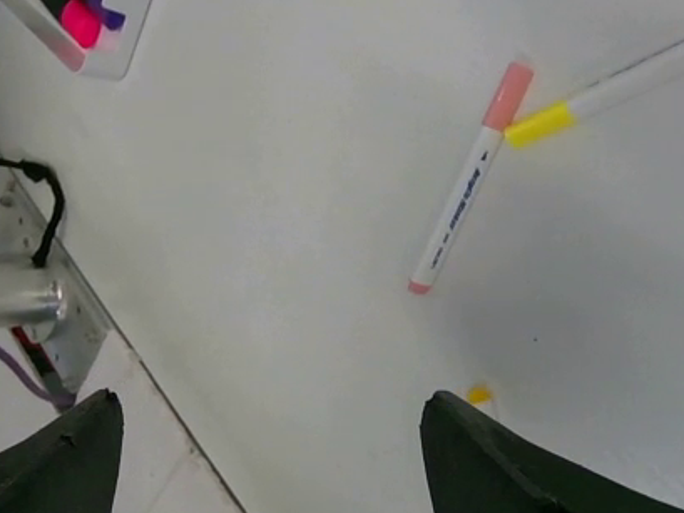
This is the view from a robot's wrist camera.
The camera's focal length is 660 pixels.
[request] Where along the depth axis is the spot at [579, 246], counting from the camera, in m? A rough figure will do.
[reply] 0.31
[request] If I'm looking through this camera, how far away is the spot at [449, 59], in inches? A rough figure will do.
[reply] 14
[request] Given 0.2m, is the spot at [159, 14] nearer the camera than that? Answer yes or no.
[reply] No
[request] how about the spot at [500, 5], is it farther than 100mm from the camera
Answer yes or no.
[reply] Yes
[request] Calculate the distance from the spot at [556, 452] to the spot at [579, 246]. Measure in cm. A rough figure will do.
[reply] 10
